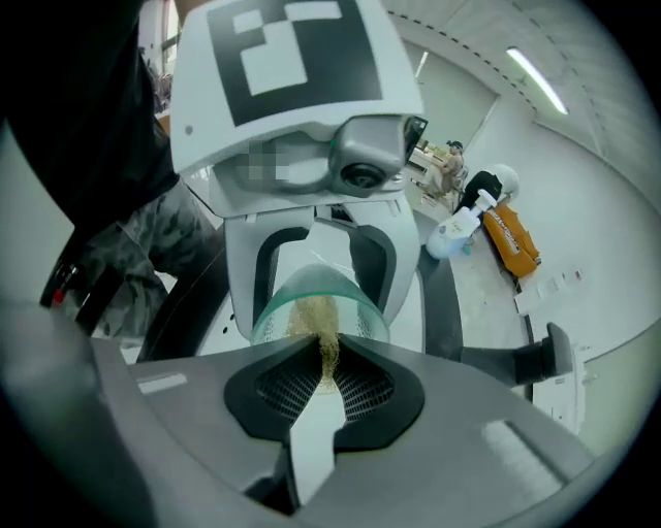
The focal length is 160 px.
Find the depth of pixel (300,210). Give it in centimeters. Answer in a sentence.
From where the picture was taken, pixel (300,210) is about 9.4 centimeters away.
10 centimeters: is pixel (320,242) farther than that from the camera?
Yes.
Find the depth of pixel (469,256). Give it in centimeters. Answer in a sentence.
The estimated depth of pixel (469,256) from the camera is 175.5 centimeters.
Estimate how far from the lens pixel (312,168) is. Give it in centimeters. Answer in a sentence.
From where the picture was taken, pixel (312,168) is about 7.5 centimeters away.
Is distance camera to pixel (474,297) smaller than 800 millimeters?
No.
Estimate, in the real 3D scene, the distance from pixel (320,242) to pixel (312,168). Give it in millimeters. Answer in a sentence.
The segment joining pixel (320,242) and pixel (312,168) has a length of 204 millimeters.
